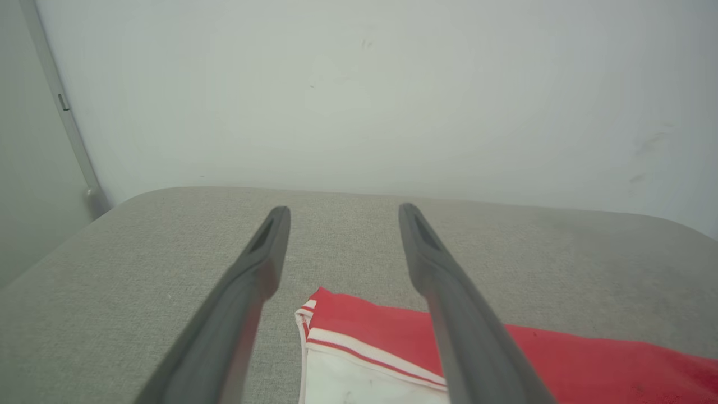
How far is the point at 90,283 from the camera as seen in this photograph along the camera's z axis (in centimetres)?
28.5

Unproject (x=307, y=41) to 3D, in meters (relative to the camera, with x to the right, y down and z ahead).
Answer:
(-0.101, -0.306, 0.559)

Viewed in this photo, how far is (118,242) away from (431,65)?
61.9 centimetres

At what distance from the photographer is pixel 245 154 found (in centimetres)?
67.3

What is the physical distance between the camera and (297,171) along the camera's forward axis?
69.1 cm

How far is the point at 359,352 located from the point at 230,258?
0.612 feet

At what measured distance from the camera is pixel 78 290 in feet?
0.903

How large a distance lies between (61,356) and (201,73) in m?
0.549

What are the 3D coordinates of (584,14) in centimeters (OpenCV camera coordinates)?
(46.6, -36.4, 54.2)

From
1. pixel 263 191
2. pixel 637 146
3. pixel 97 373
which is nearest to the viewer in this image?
pixel 97 373

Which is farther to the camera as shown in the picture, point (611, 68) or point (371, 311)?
point (611, 68)

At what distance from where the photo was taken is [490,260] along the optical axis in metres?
0.356

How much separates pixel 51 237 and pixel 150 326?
646 millimetres

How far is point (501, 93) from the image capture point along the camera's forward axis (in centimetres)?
61.2

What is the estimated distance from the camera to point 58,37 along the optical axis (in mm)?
543

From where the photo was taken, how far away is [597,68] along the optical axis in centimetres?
59.1

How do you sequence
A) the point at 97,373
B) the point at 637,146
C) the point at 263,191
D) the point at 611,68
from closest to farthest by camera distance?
the point at 97,373
the point at 263,191
the point at 611,68
the point at 637,146

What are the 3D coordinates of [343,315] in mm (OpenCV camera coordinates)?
(-13, 118, 262)

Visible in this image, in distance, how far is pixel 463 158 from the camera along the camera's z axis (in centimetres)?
68.1

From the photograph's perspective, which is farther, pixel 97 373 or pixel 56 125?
pixel 56 125

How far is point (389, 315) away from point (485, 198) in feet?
1.869

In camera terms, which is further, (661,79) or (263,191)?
(661,79)

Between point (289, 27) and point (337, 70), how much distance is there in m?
0.125
